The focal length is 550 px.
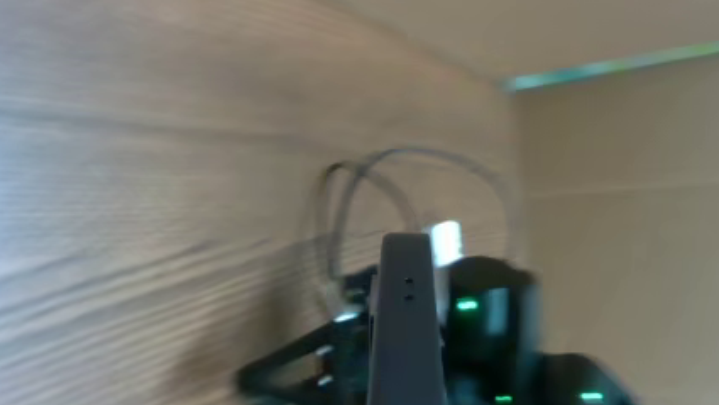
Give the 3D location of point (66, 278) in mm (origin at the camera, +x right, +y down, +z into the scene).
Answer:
(-189, 50, 371)

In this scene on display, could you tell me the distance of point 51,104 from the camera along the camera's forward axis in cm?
37.7

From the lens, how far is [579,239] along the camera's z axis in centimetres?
102.2

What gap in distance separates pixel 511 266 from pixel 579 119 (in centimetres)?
71.3

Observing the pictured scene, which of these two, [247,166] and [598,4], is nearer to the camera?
[247,166]

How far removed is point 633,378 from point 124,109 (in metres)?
0.953

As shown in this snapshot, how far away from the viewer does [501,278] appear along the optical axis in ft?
1.291

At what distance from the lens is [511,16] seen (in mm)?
718

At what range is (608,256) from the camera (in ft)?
3.255

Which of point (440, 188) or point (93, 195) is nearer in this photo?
point (93, 195)

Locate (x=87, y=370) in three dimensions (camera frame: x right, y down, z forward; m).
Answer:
(-0.180, 0.112, 0.373)

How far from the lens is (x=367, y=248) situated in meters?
0.645

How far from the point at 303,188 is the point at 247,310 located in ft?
0.457

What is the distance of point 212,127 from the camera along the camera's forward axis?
0.480m

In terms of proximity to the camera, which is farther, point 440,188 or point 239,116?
point 440,188

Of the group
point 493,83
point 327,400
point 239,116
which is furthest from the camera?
point 493,83

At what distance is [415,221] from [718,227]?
562mm

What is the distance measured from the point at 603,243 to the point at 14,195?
933 millimetres

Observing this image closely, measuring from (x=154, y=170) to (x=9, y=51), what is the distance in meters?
0.115

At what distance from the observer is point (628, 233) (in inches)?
38.24

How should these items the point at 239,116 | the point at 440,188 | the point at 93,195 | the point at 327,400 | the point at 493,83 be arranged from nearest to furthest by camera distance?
the point at 327,400, the point at 93,195, the point at 239,116, the point at 440,188, the point at 493,83

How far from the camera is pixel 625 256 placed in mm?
974

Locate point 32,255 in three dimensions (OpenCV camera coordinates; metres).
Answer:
(-0.202, 0.033, 0.356)
